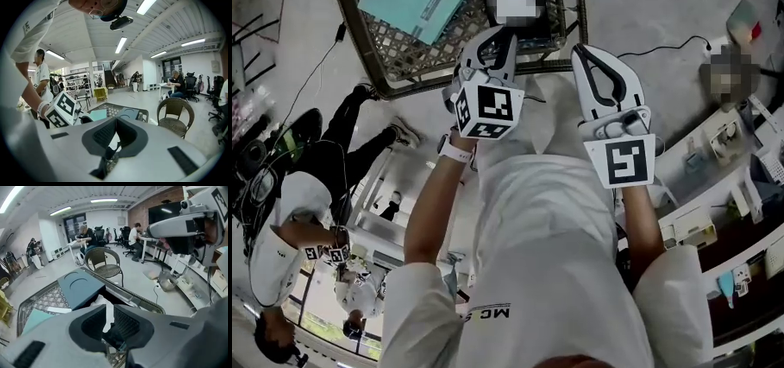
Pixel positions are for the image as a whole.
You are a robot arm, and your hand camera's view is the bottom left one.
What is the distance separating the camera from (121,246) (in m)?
3.839

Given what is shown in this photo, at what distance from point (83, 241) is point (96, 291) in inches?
72.08

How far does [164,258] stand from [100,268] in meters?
2.079

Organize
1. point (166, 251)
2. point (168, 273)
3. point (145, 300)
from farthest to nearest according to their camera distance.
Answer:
point (166, 251) → point (168, 273) → point (145, 300)

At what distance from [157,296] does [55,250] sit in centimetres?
462.1

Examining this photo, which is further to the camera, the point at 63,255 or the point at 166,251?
the point at 63,255

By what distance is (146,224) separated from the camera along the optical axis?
7.382 ft

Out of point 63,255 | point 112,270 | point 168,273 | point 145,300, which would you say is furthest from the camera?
point 63,255

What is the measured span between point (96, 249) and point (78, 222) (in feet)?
15.690

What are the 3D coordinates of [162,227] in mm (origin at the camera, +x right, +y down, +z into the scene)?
(78, -77, 73)

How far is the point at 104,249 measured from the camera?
1026 mm

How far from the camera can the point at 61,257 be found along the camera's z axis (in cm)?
293.0

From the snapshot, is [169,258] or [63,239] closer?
[169,258]

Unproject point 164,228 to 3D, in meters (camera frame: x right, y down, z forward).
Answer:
(0.080, -0.075, 0.072)

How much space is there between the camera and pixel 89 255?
893 millimetres

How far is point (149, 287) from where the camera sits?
3.892 ft

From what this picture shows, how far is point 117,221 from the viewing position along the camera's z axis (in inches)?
146.23

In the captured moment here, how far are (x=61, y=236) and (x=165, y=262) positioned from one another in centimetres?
609.2

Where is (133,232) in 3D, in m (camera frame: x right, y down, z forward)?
(0.659, -1.474, 1.821)

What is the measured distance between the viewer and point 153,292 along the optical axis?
42.44 inches

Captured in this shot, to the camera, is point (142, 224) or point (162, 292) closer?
point (162, 292)

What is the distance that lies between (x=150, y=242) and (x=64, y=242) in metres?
5.513

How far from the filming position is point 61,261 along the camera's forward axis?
2522 mm
